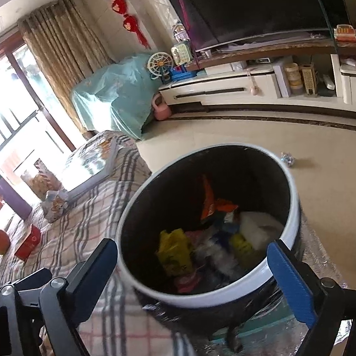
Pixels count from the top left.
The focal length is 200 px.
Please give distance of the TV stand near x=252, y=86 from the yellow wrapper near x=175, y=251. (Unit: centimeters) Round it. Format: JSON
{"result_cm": 124}
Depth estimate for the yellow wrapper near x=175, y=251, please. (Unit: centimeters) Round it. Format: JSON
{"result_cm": 24}
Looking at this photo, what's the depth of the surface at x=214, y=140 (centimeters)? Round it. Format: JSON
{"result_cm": 131}
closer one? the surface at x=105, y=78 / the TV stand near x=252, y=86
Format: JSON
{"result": "TV stand near x=252, y=86"}
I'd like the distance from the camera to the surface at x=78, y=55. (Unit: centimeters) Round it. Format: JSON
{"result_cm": 210}
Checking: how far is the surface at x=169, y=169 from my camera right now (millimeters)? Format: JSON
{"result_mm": 288}
